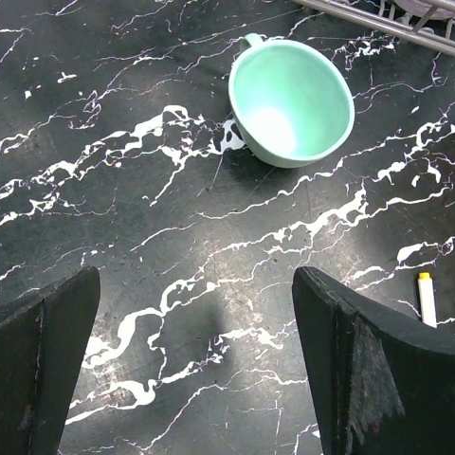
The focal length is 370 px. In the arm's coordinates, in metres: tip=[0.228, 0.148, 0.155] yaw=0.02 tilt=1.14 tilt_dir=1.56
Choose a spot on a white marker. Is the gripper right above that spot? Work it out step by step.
White marker: pixel (426, 283)
Where the gripper would land: (188, 299)
Offset right in the image ≈ 0.189 m
Offset up in the image ≈ 0.011 m
Image right, in the arm's axes = (cos(yaw), sin(yaw)) = (cos(0.02), sin(0.02)) = (1.000, 0.020)
Image up, in the arm's axes = (-sin(yaw), cos(yaw)) = (-0.020, 1.000)
Move = offset right × image right + offset up × image up = 0.189 × (1.000, 0.020) + 0.011 × (-0.020, 1.000) = (0.189, 0.015) m
New position = tip + move = (0.228, 0.148) + (0.189, 0.015) = (0.417, 0.163) m
Distance to move = √(0.189² + 0.015²) = 0.190 m
Lined up (within 0.02 m)? 0.190 ≥ 0.02, so no
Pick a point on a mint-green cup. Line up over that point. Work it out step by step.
Mint-green cup: pixel (290, 97)
Where the gripper would land: (188, 299)
Offset right in the image ≈ 0.079 m
Offset up in the image ≈ 0.158 m
Image right, in the arm's axes = (cos(yaw), sin(yaw)) = (cos(0.02), sin(0.02)) = (1.000, 0.020)
Image up, in the arm's axes = (-sin(yaw), cos(yaw)) = (-0.020, 1.000)
Move = offset right × image right + offset up × image up = 0.079 × (1.000, 0.020) + 0.158 × (-0.020, 1.000) = (0.076, 0.160) m
New position = tip + move = (0.228, 0.148) + (0.076, 0.160) = (0.304, 0.308) m
Distance to move = √(0.076² + 0.160²) = 0.177 m
Lined up already (within 0.02 m)? 0.177 ≥ 0.02, so no
